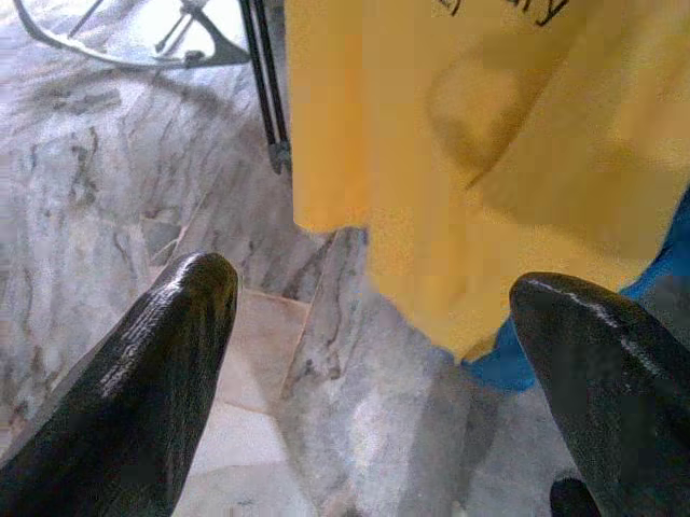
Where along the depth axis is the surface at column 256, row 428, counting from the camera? 68.9cm.
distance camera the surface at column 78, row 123 100.8cm.
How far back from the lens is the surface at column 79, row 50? 109.2cm.
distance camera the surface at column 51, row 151 97.3cm.
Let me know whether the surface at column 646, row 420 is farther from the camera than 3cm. Yes.
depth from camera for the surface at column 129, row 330 6.6cm.
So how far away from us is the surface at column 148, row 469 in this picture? 6.2cm.
